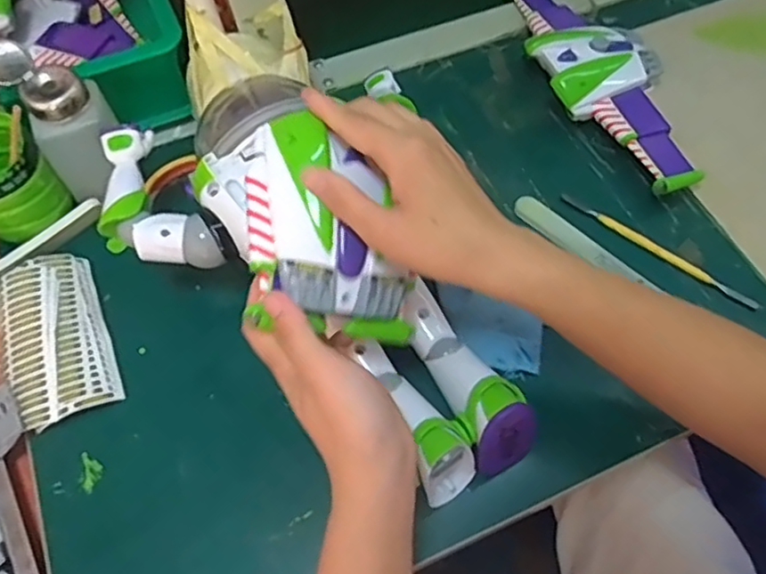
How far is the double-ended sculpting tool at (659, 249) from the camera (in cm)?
51.0
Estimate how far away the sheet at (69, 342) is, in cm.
45.5
